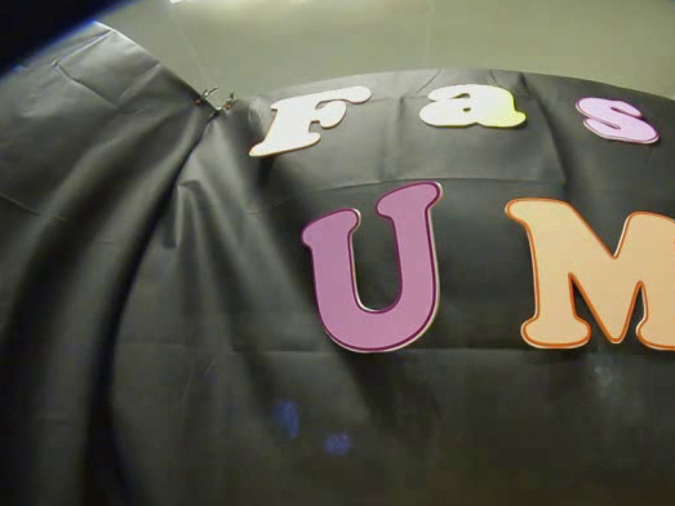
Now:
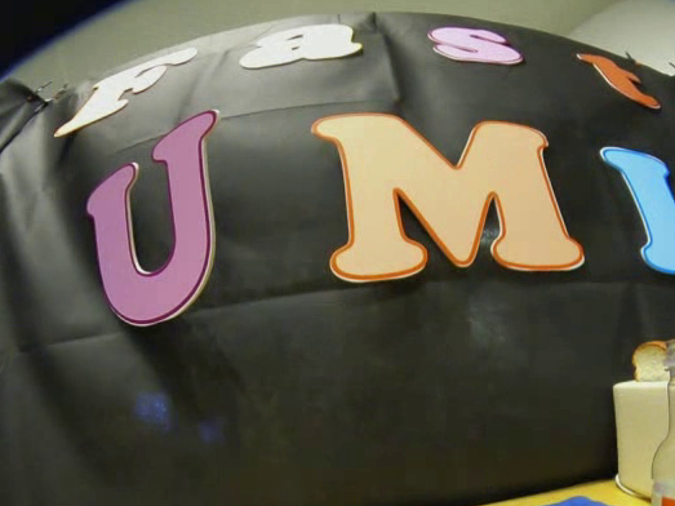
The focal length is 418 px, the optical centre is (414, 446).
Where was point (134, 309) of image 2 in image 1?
[353, 337]
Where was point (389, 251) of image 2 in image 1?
[564, 325]
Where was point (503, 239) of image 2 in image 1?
[646, 322]
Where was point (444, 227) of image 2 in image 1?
[604, 309]
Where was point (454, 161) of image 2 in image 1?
[613, 251]
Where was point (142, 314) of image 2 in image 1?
[361, 343]
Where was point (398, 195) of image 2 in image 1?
[571, 278]
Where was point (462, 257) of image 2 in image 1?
[616, 335]
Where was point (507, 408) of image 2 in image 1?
[635, 456]
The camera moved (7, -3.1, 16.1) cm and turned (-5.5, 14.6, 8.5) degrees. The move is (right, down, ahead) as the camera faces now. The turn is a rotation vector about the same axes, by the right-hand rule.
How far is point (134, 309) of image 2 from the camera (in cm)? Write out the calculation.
Match in image 1: (353, 337)
Lens distortion: too large to triangulate
Estimated depth ≈ 43.2 cm
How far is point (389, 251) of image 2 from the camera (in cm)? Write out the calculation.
Match in image 1: (564, 325)
Lens distortion: too large to triangulate
Estimated depth ≈ 45.5 cm
